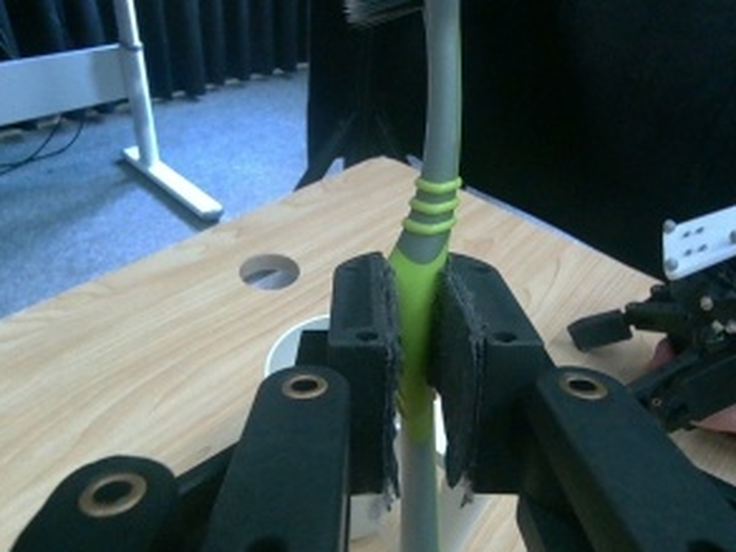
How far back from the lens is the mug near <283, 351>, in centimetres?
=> 26.4
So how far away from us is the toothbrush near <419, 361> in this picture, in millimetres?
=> 106
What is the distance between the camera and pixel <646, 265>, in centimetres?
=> 125.5
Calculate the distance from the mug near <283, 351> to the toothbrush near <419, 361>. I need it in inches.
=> 6.6
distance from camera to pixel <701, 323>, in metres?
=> 0.318
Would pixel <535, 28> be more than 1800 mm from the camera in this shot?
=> no
